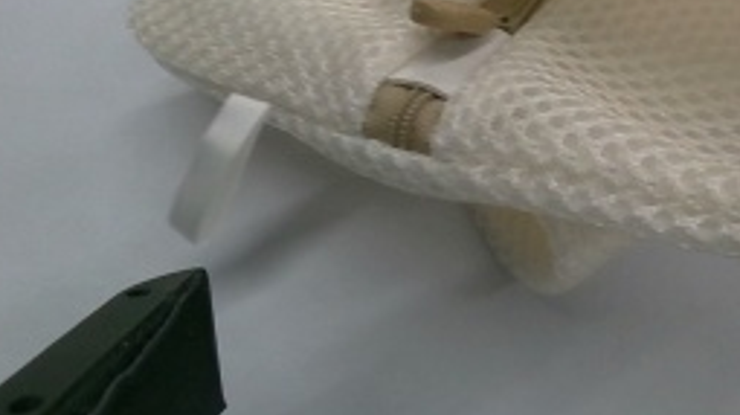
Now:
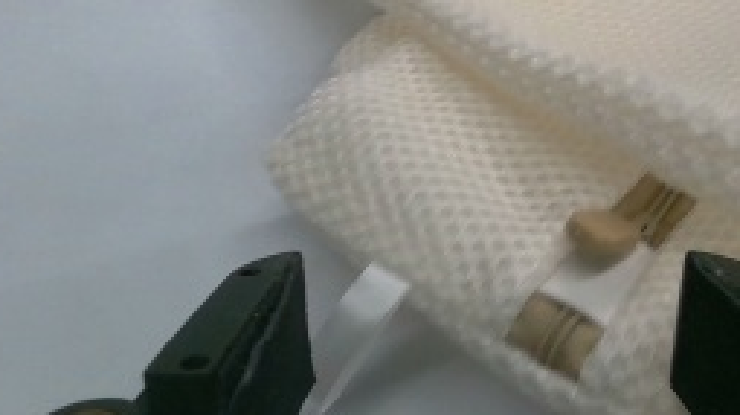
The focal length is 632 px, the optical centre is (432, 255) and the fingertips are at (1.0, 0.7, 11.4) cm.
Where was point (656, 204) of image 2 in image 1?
[521, 2]
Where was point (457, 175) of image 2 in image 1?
out of view
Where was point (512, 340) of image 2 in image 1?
[368, 132]
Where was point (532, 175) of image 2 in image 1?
out of view
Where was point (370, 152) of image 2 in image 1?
out of view
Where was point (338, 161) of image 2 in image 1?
out of view
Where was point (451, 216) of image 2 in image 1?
[301, 25]
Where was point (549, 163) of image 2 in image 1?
out of view
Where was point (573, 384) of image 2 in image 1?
[426, 155]
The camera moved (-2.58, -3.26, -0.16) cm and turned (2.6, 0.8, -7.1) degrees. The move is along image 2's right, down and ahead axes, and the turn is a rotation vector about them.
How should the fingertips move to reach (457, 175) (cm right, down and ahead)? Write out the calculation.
Match in image 1: out of view, so can't triangulate
Depth ≈ 12.6 cm
Right of the camera = (x − centre x) × depth ÷ focal length = (457 − 432) × 12.6 ÷ 632 = 0.5 cm
Down from the camera = (y − centre y) × depth ÷ focal length = (175 − 255) × 12.6 ÷ 632 = -1.6 cm
From the fingertips = (right, down, depth) − fingertips = (0.5, -1.6, 12.6) − (1.0, 0.7, 11.4) = (-0.5, -2.3, 1.2) cm
Would closing now pinch that exact spot? no
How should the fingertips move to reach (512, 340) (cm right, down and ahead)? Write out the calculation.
Match in image 1: (368, 132)
Lens distortion: small
Corrected for the turn = (368, 132) rotated by (-2.6, -0.8, 7.1) degrees = (373, 154)
Shift in y = 154 − 340 = -186 px
Pixels from centre = 154 − 255 = -101 px
Depth = (focal length × move down − pixels from centre × move ahead) ÷ shift = (632 × (-3.26) − (-101) × (-0.16)) ÷ (-186) = (-2060.32 − 16.16) ÷ (-186) = -2076.48 ÷ (-186) = 11.2 cm
Right of the camera = (x − centre x) × depth ÷ focal length = (512 − 432) × 11.2 ÷ 632 = 1.4 cm
Down from the camera = (y − centre y) × depth ÷ focal length = (340 − 255) × 11.2 ÷ 632 = 1.5 cm
From the fingertips = (right, down, depth) − fingertips = (1.4, 1.5, 11.2) − (1.0, 0.7, 11.4) = (0.4, 0.8, -0.2) cm
Would closing now pinch that exact spot? yes
